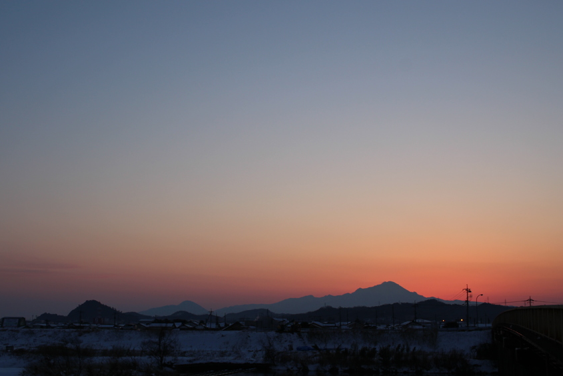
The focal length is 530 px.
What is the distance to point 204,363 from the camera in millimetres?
68878

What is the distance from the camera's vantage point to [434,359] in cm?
6583

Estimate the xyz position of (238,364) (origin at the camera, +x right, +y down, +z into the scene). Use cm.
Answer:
(-563, 2323, 6951)

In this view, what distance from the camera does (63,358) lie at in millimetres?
54233

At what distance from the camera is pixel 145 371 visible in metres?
53.8

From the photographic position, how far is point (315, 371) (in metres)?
62.1

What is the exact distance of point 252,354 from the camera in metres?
76.4

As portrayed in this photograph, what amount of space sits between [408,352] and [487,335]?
17436mm

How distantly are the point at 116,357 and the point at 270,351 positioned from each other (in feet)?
65.0

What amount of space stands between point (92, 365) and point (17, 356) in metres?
19.4

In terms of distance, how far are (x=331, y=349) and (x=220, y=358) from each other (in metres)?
16.8

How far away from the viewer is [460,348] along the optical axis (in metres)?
77.1

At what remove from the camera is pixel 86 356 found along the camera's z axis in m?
62.9

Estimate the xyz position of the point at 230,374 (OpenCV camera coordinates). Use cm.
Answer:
(-580, 2132, 6035)

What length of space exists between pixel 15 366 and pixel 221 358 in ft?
87.2

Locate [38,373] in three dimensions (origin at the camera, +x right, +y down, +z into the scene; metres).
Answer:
(-18.71, 14.32, 40.04)

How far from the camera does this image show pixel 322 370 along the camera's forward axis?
205ft
